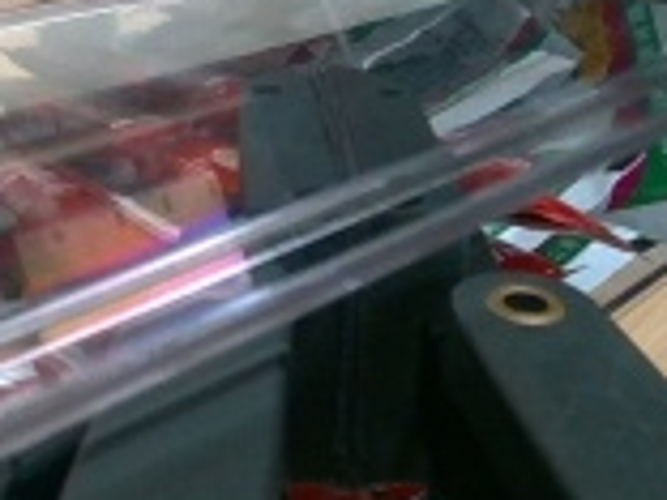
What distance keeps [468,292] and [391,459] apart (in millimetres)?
18

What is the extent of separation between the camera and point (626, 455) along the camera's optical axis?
0.199 feet

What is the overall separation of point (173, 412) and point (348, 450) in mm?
23

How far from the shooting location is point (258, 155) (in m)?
0.093

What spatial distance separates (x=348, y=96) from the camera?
102 millimetres

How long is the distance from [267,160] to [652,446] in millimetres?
46

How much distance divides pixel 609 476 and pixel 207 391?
2.7 centimetres

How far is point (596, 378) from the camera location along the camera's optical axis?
0.068m

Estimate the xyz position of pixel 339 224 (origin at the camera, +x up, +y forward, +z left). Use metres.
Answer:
(0.002, 0.084, 0.000)

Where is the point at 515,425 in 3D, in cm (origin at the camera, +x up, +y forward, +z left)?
(-1.2, 6.4, -1.2)

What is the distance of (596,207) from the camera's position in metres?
0.235

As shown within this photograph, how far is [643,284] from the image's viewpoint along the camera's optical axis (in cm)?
21.0

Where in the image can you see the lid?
(207,258)

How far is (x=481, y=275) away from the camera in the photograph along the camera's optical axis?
0.081 m

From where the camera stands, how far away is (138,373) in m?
0.067
